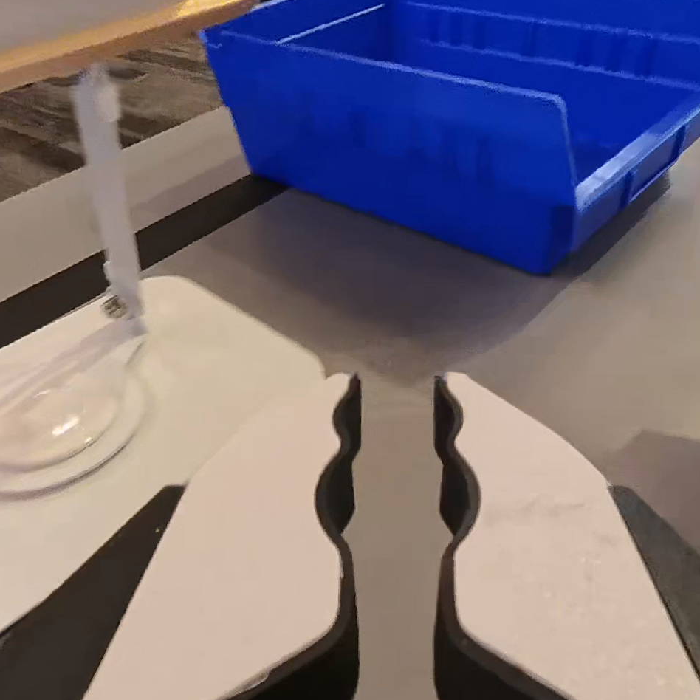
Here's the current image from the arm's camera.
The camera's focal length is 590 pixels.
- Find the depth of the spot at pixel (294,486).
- The depth is 9.2 cm.
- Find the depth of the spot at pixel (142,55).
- The depth is 405.8 cm.
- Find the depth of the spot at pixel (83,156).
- The depth is 287.4 cm.
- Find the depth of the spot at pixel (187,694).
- The depth is 6.1 cm.
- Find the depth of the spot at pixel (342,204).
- The depth is 44.9 cm.
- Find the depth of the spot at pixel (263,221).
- The depth is 44.4 cm.
